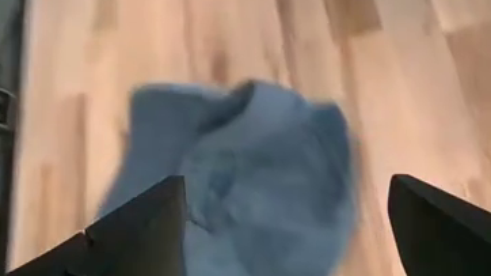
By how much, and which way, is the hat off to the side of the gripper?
left by 0.9 cm
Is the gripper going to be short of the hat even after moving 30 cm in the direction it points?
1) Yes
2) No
2
